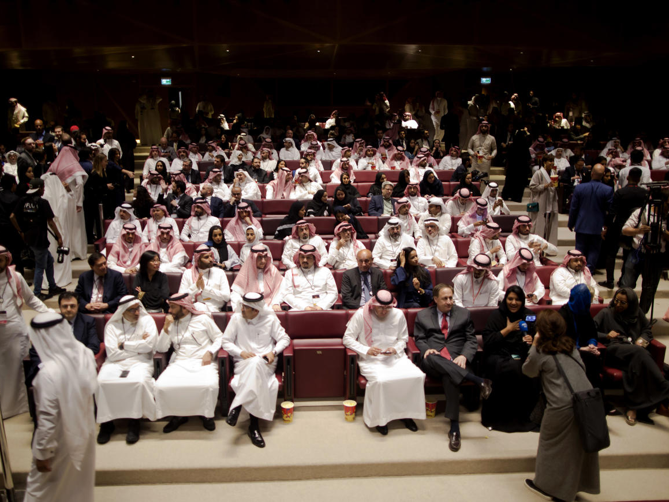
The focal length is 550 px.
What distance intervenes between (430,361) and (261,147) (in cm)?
705

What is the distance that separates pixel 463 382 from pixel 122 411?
277 centimetres

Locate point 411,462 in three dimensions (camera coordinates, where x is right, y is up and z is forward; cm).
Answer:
(57, -156, 410)

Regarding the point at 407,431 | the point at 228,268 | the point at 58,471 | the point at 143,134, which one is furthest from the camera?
the point at 143,134

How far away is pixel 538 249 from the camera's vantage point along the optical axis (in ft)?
21.5

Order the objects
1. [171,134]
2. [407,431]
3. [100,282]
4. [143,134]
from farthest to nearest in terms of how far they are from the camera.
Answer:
[143,134] > [171,134] > [100,282] > [407,431]

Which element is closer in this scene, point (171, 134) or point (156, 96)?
point (171, 134)

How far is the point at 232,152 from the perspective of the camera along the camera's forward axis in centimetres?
1075

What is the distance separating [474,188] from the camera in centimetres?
896

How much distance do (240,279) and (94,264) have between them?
1406 millimetres

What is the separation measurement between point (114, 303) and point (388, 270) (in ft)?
9.19

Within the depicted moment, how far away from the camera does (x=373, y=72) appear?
53.3 ft

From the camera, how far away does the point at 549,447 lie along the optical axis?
3.66 m

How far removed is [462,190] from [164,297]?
14.9 ft

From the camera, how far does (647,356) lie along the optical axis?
462 centimetres

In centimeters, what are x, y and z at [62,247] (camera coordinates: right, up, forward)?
(-307, 4, 622)

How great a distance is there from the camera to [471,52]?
456 inches

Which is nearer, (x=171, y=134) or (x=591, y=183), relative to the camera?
(x=591, y=183)

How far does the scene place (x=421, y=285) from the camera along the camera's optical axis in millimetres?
5669

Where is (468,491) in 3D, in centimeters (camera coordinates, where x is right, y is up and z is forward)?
(95, -170, 392)

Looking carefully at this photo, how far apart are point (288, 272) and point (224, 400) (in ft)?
5.43

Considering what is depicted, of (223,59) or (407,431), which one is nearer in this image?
(407,431)

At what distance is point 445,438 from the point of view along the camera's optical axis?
442 cm
